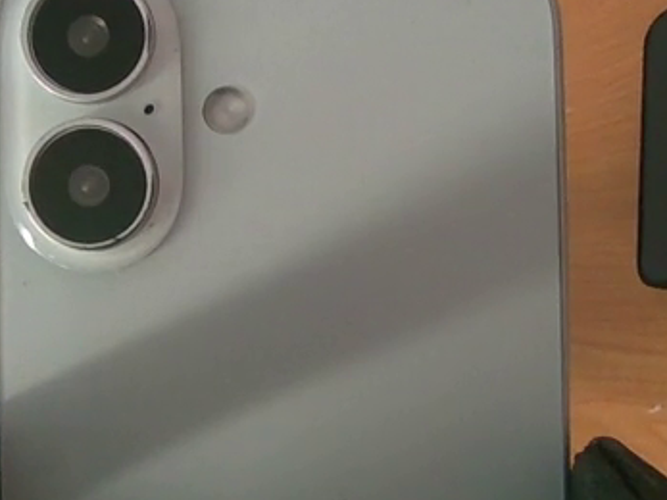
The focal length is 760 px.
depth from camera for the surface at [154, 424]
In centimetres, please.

8.6 cm

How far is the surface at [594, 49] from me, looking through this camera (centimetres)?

49.2 cm

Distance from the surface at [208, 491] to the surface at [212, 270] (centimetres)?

2.5 cm

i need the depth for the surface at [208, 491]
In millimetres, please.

87 mm

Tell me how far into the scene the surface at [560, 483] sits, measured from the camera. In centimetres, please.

9.3 cm

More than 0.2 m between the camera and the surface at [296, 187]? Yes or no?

no

